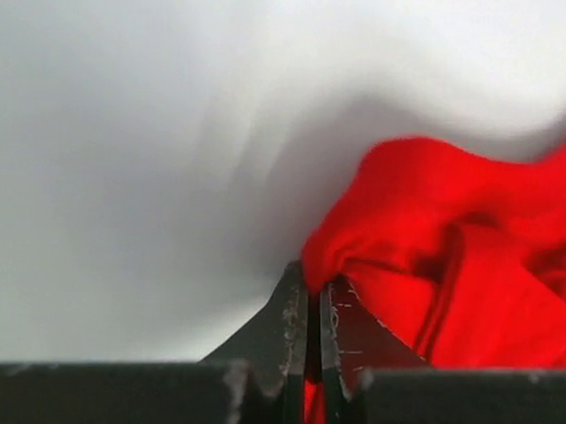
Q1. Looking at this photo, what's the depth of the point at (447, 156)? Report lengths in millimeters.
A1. 161

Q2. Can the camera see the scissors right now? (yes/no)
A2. No

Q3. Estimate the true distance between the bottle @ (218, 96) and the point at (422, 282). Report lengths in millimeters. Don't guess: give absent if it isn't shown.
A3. absent

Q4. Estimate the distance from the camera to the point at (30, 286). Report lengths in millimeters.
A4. 114

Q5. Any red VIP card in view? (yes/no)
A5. No

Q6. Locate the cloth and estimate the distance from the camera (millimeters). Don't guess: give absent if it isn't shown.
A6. (490, 247), 176 mm

